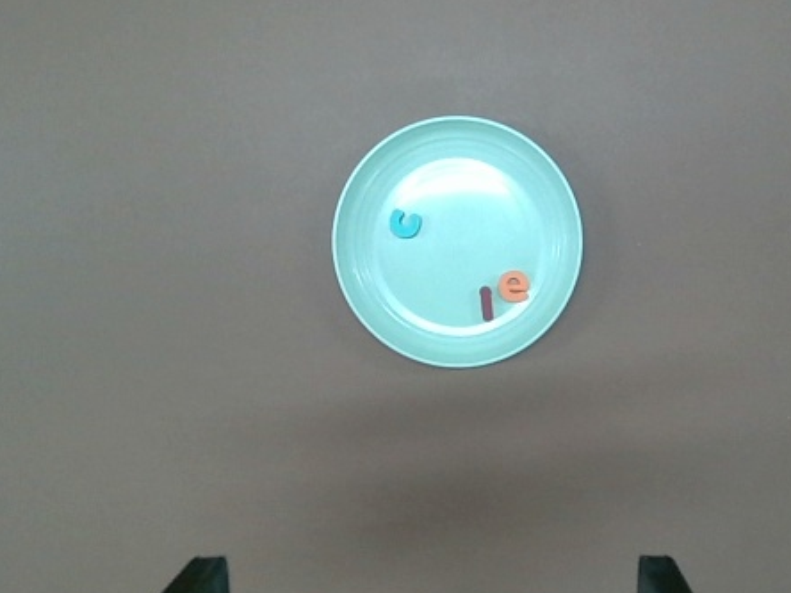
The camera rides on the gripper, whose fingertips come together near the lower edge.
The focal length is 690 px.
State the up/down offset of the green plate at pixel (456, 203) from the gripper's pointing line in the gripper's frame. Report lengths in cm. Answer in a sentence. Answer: On the wrist cam picture, the green plate at pixel (456, 203) is away from where the fingers aim, vertically, by 11.3 cm up.
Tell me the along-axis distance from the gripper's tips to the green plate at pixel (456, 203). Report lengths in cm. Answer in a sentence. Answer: The along-axis distance from the fingertips to the green plate at pixel (456, 203) works out to 40.8 cm.
